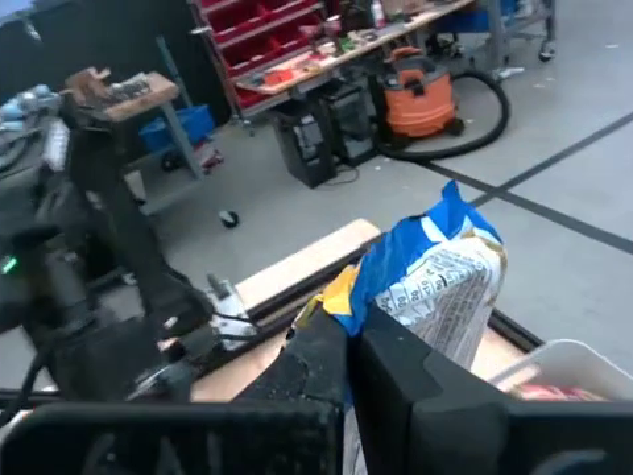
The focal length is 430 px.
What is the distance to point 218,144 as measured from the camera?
172.47 inches

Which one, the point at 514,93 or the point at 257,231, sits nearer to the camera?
the point at 257,231

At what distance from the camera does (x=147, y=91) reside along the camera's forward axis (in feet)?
7.803

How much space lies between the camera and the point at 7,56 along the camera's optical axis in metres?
3.567

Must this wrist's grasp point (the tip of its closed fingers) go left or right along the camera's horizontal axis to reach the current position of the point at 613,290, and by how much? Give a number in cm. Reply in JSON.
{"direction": "right", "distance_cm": 105.8}

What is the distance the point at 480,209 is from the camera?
220.5cm

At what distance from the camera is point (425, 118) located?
9.463 ft

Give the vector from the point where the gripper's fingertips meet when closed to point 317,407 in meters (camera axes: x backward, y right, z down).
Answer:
(0.074, -0.006, -0.005)

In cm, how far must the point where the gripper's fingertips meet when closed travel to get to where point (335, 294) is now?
1.3

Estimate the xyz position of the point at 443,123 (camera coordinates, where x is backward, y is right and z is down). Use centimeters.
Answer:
(-296.2, 87.0, -78.2)

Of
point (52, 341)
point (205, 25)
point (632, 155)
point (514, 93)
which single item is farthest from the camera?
point (205, 25)

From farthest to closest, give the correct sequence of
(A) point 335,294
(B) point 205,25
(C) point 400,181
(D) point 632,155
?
(B) point 205,25 → (C) point 400,181 → (D) point 632,155 → (A) point 335,294

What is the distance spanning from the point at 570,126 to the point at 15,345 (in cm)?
349.8

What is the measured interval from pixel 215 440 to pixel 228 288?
0.768 m

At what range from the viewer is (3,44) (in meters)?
3.542

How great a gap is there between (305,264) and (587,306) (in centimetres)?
124.2

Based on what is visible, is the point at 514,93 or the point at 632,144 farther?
the point at 514,93

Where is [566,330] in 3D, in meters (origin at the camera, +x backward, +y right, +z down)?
(-1.484, 0.853, 0.318)

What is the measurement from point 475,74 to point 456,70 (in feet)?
0.615

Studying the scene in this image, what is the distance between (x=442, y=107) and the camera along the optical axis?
2.888 meters

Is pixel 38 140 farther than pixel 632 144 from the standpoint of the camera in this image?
No

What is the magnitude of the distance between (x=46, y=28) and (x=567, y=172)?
13.706ft

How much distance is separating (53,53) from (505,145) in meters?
3.787

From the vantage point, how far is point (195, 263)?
2.596 meters

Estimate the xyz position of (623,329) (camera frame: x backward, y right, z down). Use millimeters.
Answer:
(-1431, 1006, 301)

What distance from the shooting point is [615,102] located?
2.664 meters

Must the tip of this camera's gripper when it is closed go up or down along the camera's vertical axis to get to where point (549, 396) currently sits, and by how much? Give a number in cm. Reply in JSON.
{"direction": "down", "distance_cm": 12.7}
